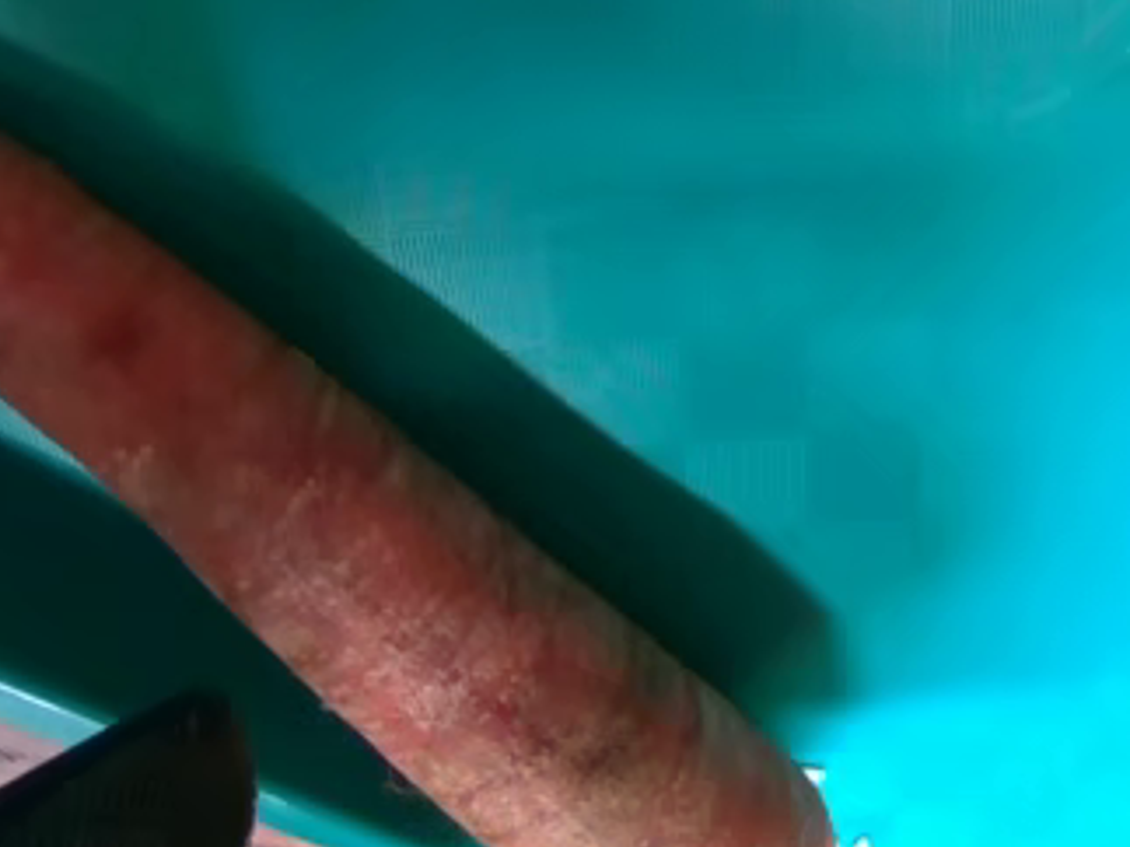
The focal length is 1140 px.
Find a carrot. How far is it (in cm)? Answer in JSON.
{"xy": [530, 708], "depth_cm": 10.0}
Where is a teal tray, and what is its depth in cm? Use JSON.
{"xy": [1040, 169], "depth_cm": 10.9}
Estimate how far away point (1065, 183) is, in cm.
11.1
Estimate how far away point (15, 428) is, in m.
0.104
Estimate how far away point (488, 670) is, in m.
0.098
